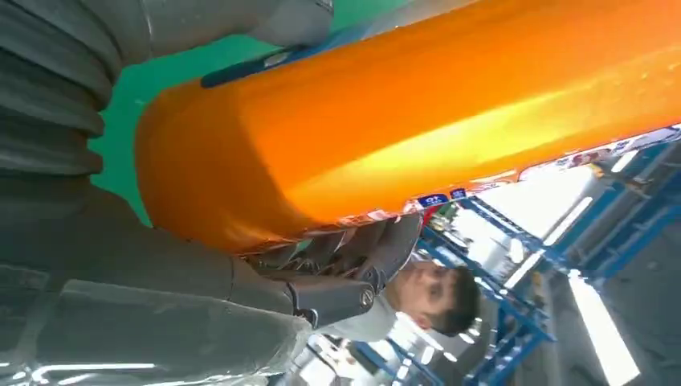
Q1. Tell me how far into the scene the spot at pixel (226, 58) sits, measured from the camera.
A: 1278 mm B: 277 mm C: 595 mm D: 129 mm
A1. B

